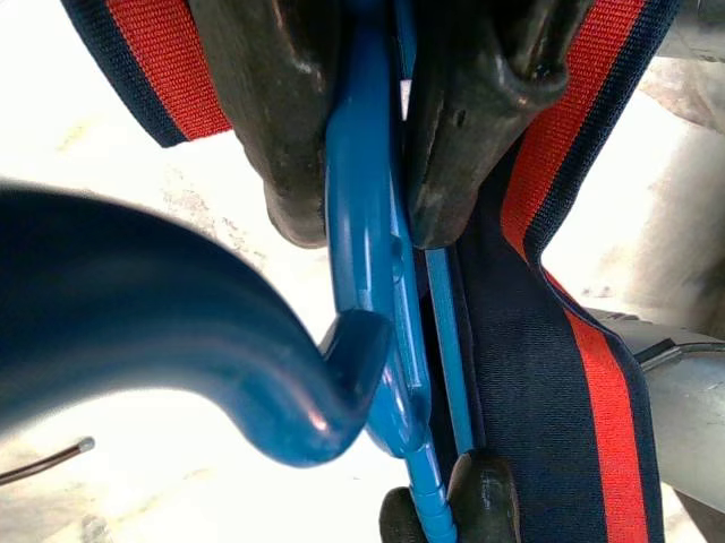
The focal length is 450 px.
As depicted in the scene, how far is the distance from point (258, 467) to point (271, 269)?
1.444 ft

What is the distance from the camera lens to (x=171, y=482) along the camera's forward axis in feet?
3.153

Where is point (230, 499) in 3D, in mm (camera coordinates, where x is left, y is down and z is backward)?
(289, 488, -977)

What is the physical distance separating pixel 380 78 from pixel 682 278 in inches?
40.59

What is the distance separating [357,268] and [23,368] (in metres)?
0.045

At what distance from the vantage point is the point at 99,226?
7.7cm

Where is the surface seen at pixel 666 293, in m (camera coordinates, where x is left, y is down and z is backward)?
(-0.603, 0.034, -0.887)

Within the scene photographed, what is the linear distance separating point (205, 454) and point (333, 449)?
99.5cm

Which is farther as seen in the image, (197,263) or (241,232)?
(241,232)

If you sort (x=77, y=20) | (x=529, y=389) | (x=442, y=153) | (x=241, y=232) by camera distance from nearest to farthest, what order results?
(x=442, y=153), (x=77, y=20), (x=529, y=389), (x=241, y=232)

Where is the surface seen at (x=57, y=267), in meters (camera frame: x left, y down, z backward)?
(0.050, -0.001, -0.073)

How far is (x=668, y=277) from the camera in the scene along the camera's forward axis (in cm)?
87.9

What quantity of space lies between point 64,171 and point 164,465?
2.026 ft

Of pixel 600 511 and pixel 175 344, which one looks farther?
pixel 600 511

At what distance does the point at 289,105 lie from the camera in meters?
0.057

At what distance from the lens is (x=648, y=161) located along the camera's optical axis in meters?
0.813

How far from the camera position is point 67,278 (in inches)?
2.90

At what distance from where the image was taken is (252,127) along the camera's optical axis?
0.063m

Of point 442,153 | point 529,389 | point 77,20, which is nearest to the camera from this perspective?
point 442,153

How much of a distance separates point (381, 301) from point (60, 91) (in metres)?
0.899

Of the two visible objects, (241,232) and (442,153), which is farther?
(241,232)

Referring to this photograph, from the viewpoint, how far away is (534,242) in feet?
0.360

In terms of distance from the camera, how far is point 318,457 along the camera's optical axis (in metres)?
0.070
